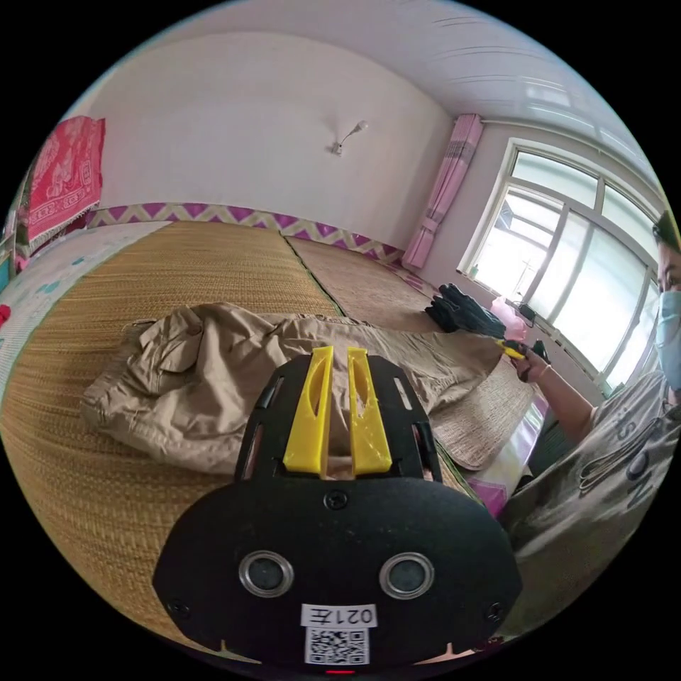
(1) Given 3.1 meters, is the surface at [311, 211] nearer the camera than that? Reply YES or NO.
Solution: YES
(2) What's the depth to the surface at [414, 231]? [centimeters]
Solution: 278.3 centimeters
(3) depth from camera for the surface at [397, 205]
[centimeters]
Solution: 239.7 centimeters
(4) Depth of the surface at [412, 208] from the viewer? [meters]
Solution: 2.483 meters
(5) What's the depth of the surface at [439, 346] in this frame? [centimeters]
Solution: 89.9 centimeters
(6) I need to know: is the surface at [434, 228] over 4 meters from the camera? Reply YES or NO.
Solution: NO
